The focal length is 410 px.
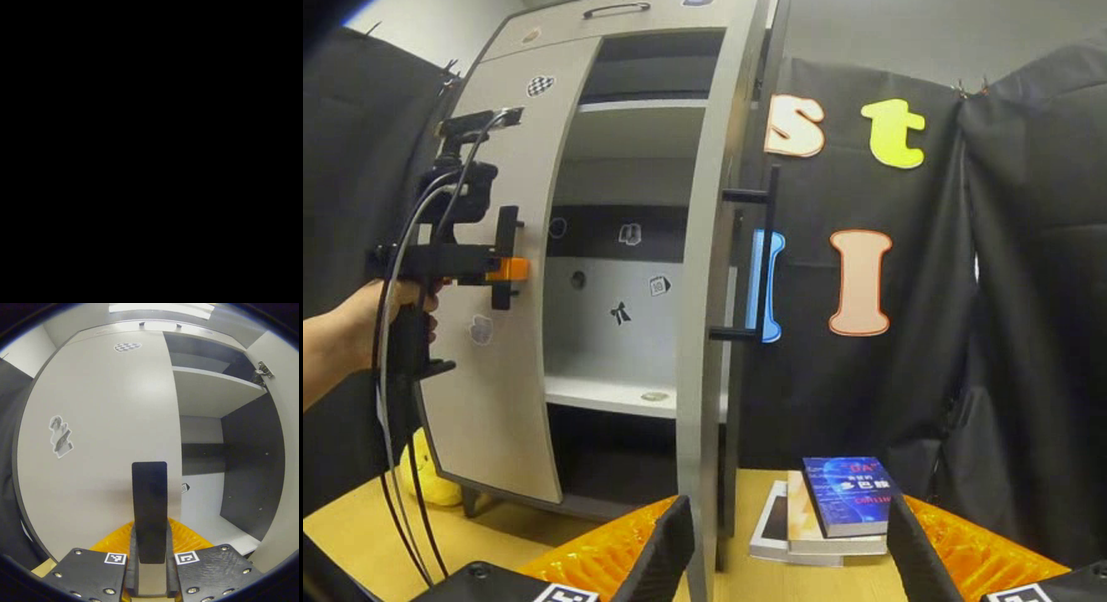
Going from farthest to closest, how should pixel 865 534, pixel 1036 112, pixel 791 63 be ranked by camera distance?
pixel 791 63 > pixel 1036 112 > pixel 865 534

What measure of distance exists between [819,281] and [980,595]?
0.71 meters

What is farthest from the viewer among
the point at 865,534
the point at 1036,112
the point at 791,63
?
the point at 791,63

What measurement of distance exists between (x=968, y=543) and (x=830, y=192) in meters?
0.75

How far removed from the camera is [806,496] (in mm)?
467

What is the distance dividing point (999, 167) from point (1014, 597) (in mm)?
880

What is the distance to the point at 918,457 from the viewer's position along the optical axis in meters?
0.75

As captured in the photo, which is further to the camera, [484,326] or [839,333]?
[839,333]

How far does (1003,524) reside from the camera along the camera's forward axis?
1.683 ft

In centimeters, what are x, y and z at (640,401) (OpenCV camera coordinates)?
(-6.6, 10.8, 37.3)

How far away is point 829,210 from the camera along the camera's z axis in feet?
2.40

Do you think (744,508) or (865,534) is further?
(744,508)

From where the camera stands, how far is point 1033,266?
537 mm

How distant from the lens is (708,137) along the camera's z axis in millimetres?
191

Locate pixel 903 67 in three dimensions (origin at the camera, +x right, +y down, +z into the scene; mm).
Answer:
(437, -680, 735)

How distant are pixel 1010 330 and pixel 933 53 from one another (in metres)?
0.84

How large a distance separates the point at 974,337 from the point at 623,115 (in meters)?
0.82

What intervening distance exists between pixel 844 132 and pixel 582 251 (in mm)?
576

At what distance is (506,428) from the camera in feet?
1.28

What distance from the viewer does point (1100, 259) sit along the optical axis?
38.7 centimetres

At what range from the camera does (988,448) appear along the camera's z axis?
621 millimetres

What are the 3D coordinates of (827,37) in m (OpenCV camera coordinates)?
(0.239, -0.740, 0.735)

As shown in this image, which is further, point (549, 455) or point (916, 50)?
point (916, 50)
